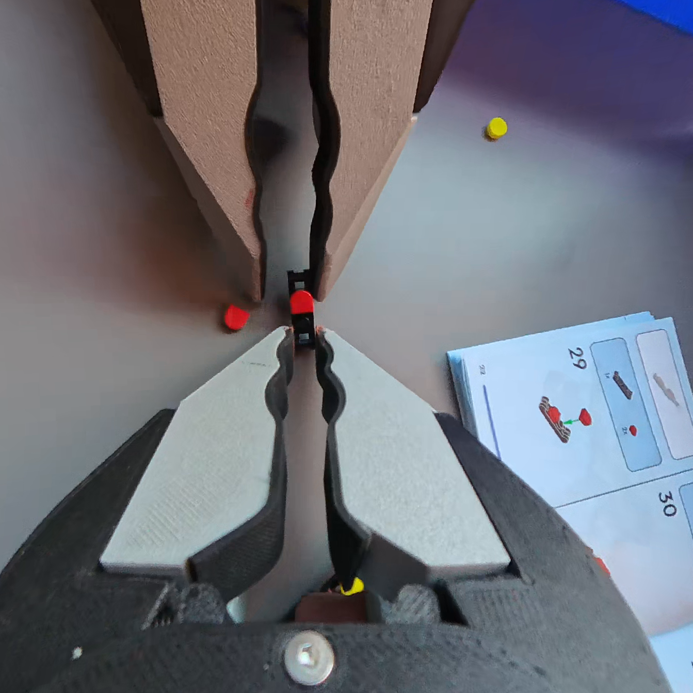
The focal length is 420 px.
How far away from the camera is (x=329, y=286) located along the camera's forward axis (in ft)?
0.485

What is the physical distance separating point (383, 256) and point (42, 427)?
0.137 m

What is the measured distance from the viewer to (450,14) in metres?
0.107

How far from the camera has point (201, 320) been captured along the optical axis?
5.73 inches

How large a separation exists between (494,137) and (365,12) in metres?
0.106

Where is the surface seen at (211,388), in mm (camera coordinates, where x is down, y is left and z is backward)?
(11, 34, -99)

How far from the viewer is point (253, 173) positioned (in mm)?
113

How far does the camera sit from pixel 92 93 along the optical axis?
0.145 meters

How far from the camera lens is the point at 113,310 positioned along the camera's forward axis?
0.137m

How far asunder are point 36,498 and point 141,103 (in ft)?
0.466

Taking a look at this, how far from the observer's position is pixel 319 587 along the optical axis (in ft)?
0.476

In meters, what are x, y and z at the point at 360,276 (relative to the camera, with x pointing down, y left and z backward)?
(-0.027, -0.004, -0.166)

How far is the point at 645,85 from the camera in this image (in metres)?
0.221

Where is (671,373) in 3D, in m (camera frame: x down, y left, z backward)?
(0.013, -0.137, -0.194)

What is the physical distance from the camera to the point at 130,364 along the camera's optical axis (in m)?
0.136

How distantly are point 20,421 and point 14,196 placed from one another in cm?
7.6
